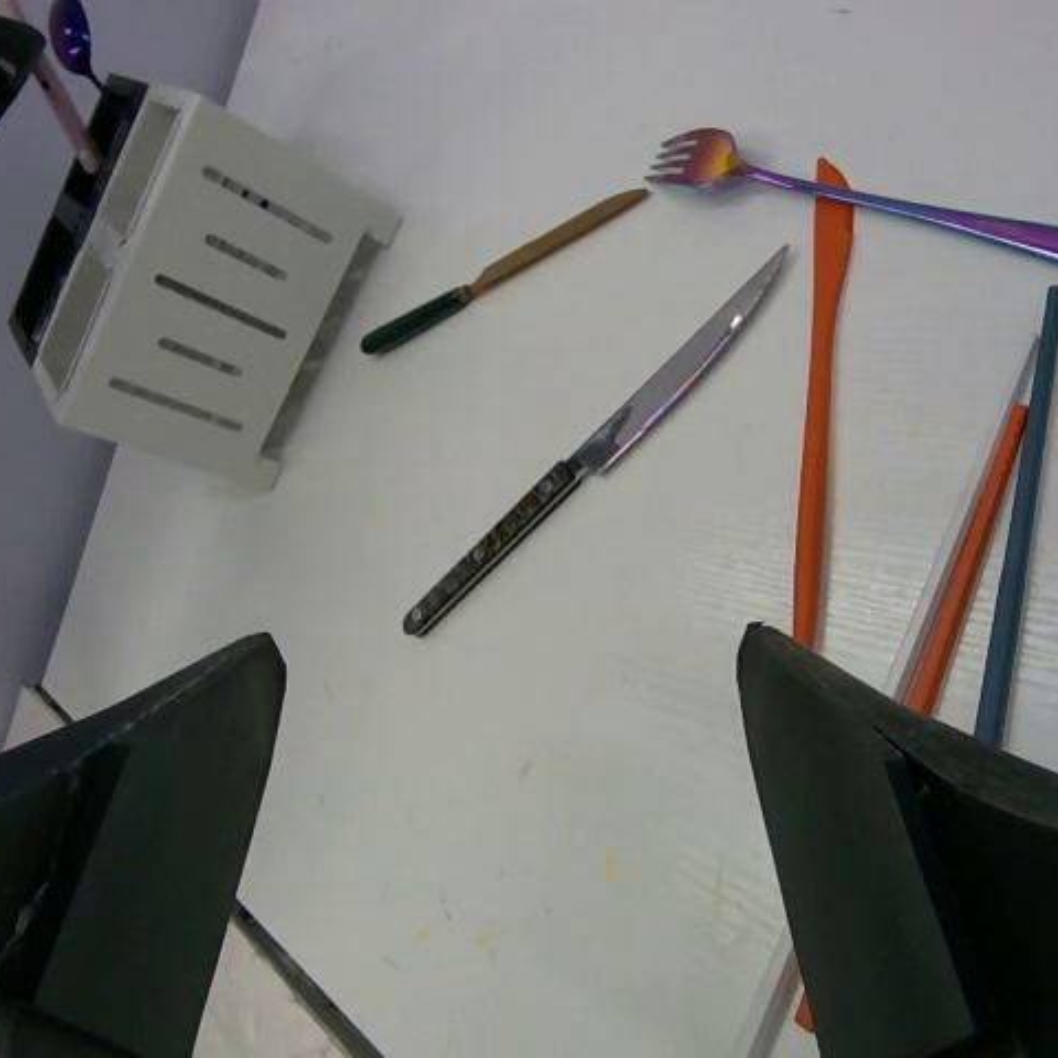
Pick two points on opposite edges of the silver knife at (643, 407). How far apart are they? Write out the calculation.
Physical span ≈ 21.9 cm
Opposite edges: (408, 633), (774, 282)
Span in pixels = √((774 − 408)² + (633 − 282)²) = 507 px
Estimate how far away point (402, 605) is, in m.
0.426
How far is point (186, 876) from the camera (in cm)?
10.8
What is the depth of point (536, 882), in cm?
32.8
